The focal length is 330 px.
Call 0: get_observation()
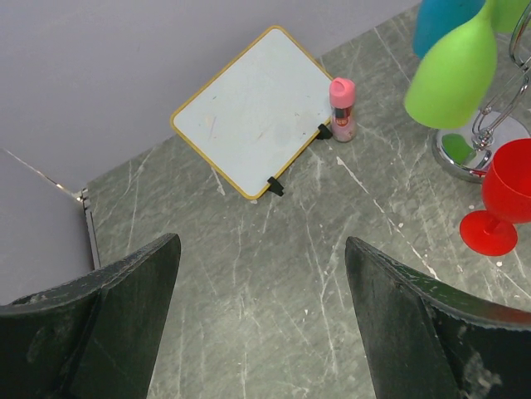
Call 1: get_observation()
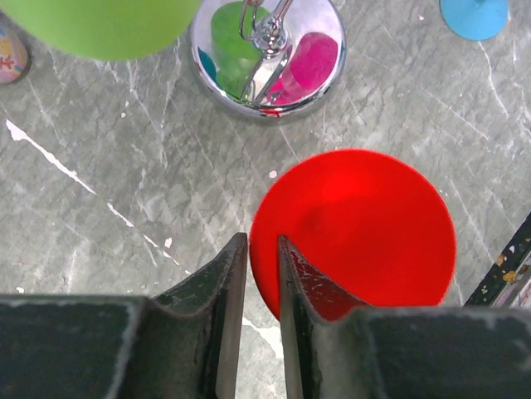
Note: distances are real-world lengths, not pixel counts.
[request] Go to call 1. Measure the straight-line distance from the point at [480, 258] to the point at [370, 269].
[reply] 218 millimeters
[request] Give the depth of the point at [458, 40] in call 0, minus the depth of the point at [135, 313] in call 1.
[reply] 294 millimeters
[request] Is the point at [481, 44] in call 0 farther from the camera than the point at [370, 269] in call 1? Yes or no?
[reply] Yes
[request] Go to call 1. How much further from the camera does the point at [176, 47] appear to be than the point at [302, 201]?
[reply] 137 millimeters
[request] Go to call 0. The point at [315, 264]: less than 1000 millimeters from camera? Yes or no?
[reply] Yes
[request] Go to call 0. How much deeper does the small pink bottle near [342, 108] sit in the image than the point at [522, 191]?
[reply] 135 millimeters
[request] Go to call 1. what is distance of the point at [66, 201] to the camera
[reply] 281 millimeters
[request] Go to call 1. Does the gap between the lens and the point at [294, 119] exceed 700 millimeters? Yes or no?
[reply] No
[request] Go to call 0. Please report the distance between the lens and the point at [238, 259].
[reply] 564 millimeters
